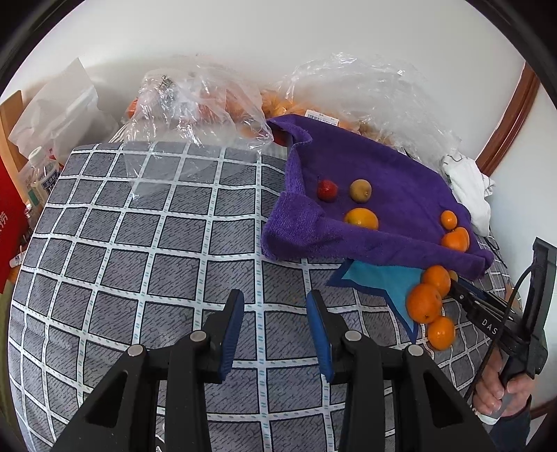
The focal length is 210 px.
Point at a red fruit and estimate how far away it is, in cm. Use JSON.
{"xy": [327, 190], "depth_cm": 20.9}
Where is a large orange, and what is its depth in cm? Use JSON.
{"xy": [436, 275], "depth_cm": 17.8}
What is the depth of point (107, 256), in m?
0.133
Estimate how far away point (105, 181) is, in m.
0.168
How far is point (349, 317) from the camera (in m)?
0.155
